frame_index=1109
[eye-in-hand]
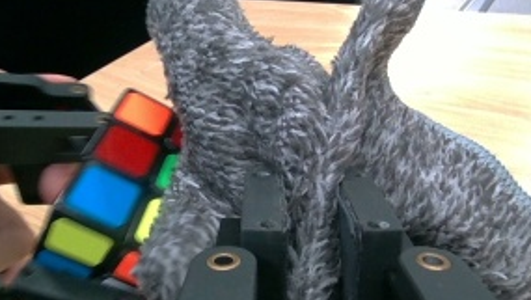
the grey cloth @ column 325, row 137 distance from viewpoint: 9 centimeters.
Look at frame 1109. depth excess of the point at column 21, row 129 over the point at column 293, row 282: 7 centimeters.
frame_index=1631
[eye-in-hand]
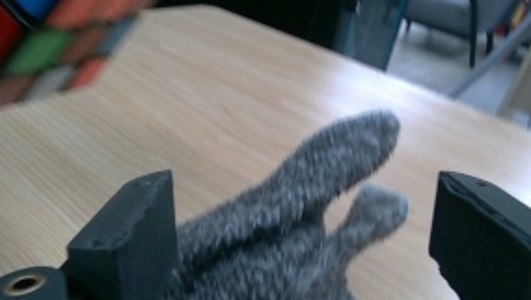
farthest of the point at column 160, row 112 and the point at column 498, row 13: The point at column 498, row 13.
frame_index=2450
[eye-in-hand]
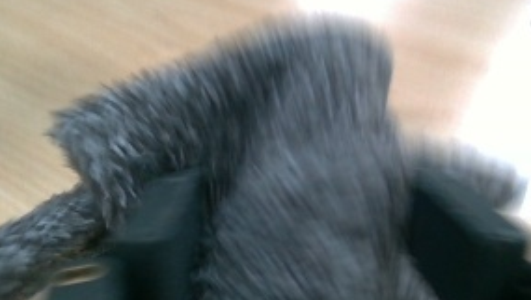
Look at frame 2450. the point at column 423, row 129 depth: 22 centimeters.
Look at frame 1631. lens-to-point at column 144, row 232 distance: 7 centimeters.
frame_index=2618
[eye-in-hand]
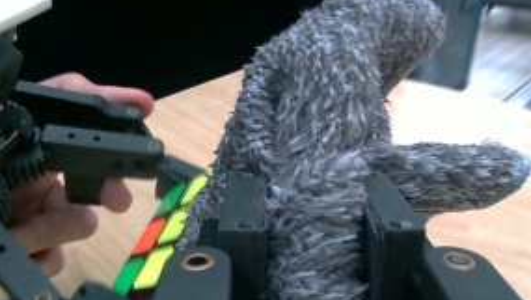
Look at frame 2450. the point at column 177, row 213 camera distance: 8 centimeters.
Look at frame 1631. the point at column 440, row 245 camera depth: 9 centimeters.
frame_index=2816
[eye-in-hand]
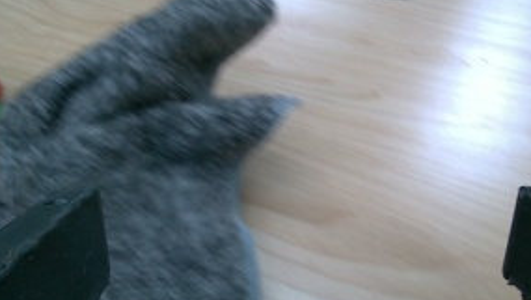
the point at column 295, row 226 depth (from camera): 19 centimeters.
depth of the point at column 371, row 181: 21 centimeters.
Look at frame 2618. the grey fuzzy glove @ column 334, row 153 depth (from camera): 9 centimeters.
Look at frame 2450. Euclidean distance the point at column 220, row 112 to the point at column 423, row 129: 14 centimeters.
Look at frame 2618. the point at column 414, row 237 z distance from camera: 7 centimeters.
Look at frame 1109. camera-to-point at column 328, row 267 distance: 8 centimeters.
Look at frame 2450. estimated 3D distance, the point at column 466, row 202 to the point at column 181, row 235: 6 centimeters.
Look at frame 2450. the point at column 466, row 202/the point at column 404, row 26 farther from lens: The point at column 404, row 26.
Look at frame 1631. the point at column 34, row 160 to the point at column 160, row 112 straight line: 11 centimeters.
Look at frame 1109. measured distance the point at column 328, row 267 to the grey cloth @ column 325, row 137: 3 centimeters.
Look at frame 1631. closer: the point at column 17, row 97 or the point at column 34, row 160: The point at column 17, row 97.
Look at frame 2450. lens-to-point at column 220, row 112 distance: 11 centimeters.
